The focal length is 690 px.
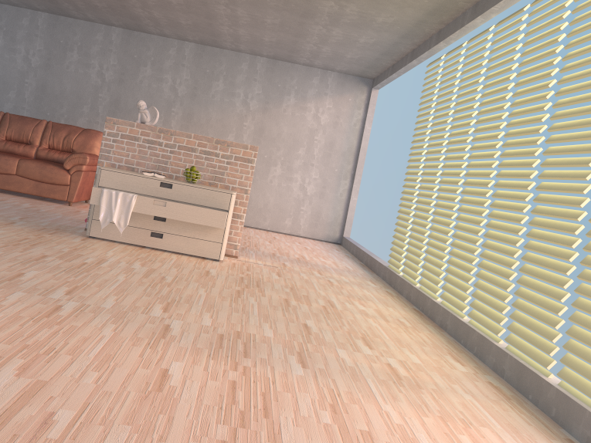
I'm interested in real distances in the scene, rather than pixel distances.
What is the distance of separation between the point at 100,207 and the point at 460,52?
3.23 m

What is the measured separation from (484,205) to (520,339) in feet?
3.64

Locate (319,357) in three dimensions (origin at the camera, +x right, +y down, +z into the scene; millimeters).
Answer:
(115, 657, 3334)

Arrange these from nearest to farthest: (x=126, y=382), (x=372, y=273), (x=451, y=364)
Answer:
(x=126, y=382), (x=451, y=364), (x=372, y=273)

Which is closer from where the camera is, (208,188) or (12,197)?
(208,188)

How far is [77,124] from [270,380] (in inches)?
308

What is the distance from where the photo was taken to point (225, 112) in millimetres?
9853

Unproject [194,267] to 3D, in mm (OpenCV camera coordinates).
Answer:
(-788, 357, 5344)

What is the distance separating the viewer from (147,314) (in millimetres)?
3523

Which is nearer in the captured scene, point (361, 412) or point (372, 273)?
point (361, 412)

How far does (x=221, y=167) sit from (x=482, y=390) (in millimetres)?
3609

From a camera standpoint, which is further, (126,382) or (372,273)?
(372,273)

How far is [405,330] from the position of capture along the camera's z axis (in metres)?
4.45

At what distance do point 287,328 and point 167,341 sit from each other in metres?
0.92

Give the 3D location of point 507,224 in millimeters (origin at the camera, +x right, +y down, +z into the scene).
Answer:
(1255, 20, 4077)

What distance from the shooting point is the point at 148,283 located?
434 cm

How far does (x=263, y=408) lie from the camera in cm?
246

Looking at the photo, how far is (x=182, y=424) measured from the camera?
218 centimetres

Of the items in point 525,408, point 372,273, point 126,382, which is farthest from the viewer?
point 372,273

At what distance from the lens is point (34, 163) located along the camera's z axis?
8.04m

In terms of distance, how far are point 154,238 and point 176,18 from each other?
358cm

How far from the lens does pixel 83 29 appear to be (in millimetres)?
9638

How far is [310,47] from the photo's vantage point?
333 inches
